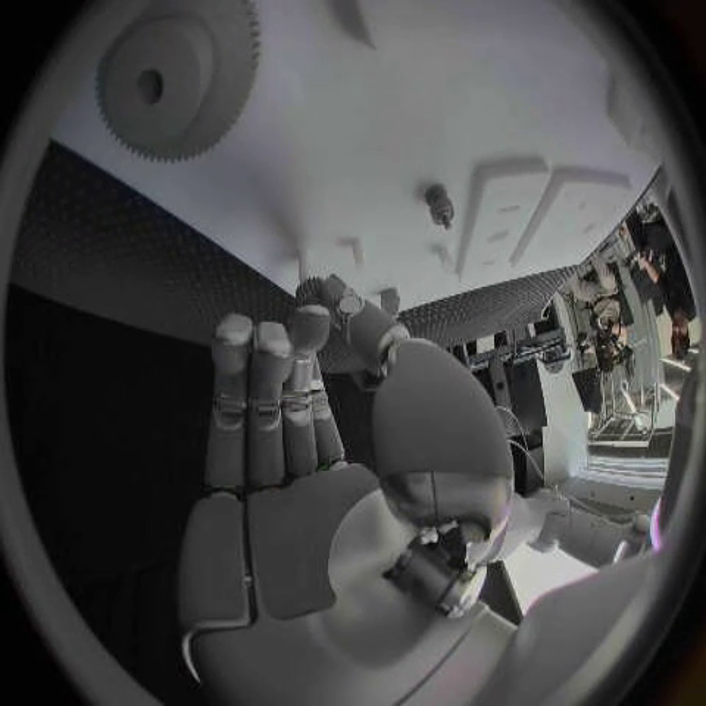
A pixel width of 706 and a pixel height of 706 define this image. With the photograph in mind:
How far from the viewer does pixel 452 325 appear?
0.366 m

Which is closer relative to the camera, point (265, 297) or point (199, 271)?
point (199, 271)

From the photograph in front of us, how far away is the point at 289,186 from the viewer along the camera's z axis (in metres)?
0.085

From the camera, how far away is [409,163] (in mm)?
80

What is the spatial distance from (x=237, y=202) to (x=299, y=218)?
0.036m

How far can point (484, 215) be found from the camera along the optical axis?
0.332ft

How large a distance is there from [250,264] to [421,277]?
0.505 ft

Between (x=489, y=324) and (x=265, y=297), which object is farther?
(x=489, y=324)

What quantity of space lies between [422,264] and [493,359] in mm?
1007

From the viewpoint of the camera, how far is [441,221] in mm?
95

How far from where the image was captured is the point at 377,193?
96 mm

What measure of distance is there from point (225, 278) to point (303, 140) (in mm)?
114

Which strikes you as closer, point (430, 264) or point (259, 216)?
point (259, 216)

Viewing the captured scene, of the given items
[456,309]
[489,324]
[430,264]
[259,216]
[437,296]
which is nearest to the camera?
[259,216]

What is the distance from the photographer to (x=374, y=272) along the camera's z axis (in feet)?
0.555

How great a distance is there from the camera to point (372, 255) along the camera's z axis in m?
0.146

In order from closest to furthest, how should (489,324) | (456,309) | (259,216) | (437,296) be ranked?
(259,216) < (437,296) < (456,309) < (489,324)

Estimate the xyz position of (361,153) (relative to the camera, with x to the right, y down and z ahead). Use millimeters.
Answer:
(7, -75, 75)

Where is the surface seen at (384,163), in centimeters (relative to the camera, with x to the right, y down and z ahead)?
(1.9, -7.5, 8.0)

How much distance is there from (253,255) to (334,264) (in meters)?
0.061

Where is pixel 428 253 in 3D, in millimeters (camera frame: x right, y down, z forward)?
(68, -66, 150)

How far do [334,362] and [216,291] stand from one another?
1.204 ft

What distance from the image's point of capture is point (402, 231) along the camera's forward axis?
0.125 m
